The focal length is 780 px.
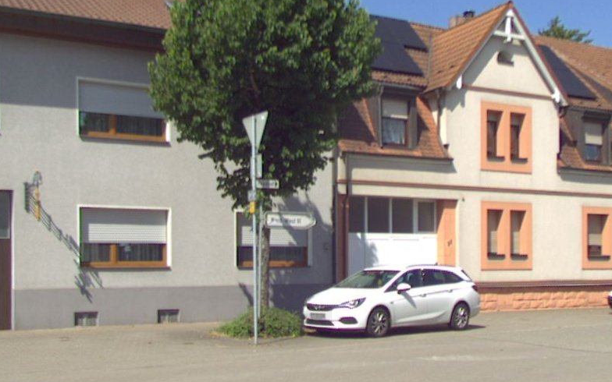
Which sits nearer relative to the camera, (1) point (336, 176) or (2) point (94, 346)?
(2) point (94, 346)

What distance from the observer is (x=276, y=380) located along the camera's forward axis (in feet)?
31.8

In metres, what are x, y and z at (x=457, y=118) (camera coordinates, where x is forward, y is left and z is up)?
(24.06, -4.57, 2.12)

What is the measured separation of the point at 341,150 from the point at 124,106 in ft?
19.8

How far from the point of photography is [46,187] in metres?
18.0

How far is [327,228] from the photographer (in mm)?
21547

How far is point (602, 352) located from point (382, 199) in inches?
413

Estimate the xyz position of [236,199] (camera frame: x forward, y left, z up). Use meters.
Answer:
(20.27, 1.81, -0.24)

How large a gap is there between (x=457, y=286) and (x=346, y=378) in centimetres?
861

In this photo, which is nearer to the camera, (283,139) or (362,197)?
(283,139)

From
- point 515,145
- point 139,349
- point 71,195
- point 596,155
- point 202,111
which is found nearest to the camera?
point 139,349

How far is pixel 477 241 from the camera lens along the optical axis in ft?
78.8

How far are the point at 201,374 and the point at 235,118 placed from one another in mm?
7077

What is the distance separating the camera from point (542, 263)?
82.9 ft

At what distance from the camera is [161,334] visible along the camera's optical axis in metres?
16.3

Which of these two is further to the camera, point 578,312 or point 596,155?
point 596,155

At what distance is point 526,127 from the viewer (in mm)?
25328

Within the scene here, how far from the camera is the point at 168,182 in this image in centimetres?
1940

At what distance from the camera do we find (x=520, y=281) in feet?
81.1

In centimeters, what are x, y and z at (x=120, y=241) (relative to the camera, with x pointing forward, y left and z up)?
(1890, 453, -121)

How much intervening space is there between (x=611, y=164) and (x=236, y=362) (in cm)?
1950

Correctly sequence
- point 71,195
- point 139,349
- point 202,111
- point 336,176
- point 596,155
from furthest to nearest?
point 596,155 → point 336,176 → point 71,195 → point 202,111 → point 139,349

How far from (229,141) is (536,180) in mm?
13142
